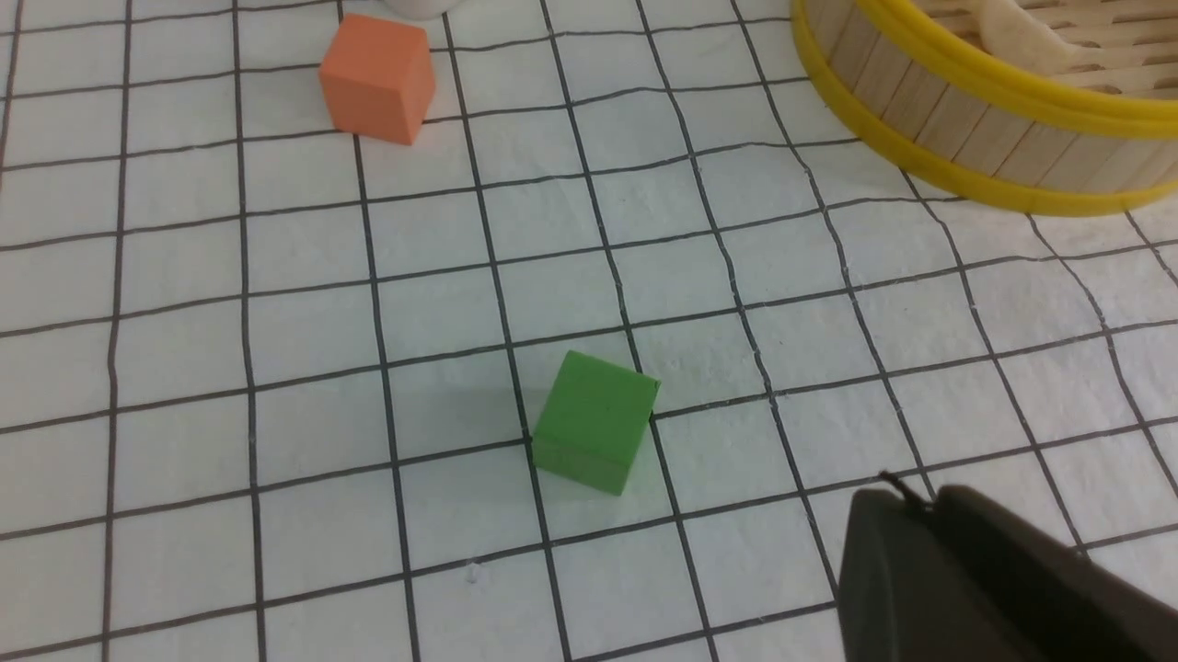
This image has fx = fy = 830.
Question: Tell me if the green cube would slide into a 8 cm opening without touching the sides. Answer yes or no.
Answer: yes

